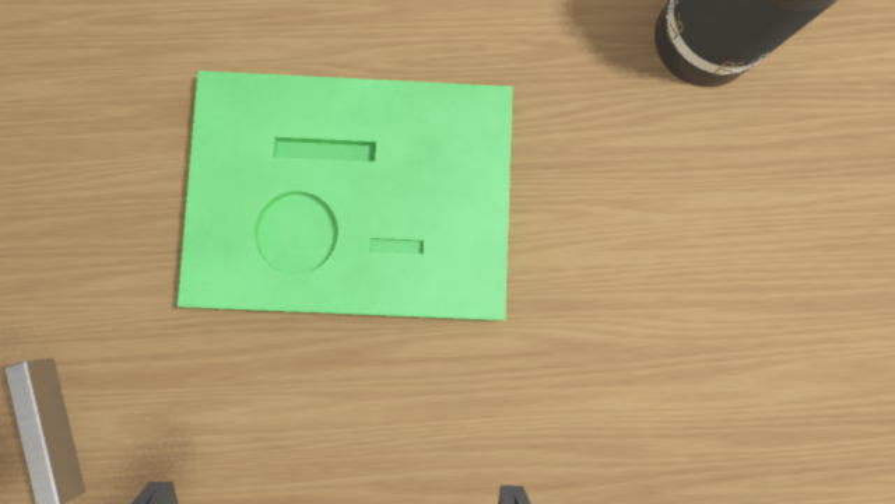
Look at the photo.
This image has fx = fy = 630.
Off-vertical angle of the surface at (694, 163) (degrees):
90 degrees
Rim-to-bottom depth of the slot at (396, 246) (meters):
0.004 metres
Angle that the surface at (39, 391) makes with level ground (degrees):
89 degrees
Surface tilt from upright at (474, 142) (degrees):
90 degrees
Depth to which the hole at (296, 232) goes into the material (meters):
0.006 metres
